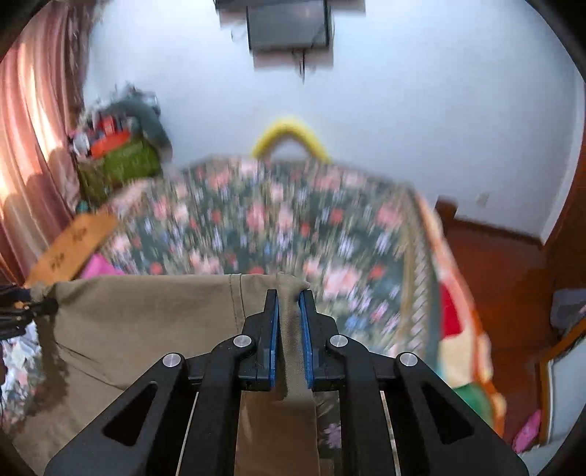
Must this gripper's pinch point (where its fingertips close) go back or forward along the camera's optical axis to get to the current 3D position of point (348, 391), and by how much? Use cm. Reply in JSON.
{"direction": "back", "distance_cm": 7.7}

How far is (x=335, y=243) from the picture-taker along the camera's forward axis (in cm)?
39.3

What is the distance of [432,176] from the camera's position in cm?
109.1

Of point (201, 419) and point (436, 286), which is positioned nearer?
point (201, 419)

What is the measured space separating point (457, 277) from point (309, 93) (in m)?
1.118

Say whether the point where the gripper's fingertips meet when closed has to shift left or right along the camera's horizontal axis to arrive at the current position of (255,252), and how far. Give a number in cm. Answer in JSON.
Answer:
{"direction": "left", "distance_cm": 6.0}

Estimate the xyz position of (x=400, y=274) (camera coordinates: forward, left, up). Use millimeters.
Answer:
(310, -172, -47)

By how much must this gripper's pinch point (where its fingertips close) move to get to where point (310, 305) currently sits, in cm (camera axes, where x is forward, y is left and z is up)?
(-2.7, -1.0, 0.7)

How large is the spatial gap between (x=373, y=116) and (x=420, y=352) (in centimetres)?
114.9

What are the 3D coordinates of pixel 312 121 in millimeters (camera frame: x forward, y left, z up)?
(1111, -143, 669)

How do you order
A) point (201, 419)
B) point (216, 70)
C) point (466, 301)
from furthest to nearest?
point (216, 70) → point (466, 301) → point (201, 419)

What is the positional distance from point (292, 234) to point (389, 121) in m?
0.980

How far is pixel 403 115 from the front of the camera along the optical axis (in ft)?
3.052

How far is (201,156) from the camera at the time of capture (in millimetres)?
1449

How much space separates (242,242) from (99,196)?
1553mm

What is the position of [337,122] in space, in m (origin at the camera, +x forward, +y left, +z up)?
(1.075, -0.275, 0.653)

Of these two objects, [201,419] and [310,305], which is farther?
[310,305]

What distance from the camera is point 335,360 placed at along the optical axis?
6.8 cm

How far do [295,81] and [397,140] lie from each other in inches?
25.06

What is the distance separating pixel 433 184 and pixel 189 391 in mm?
1454

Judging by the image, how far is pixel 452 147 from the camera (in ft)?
3.043

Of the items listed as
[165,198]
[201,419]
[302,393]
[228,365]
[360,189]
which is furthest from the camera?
[165,198]

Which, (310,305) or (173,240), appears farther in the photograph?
(173,240)

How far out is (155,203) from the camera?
54.9cm

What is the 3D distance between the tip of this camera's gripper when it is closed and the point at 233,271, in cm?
28.9

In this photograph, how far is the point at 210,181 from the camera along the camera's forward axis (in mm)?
565

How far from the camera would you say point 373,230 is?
1.225 ft
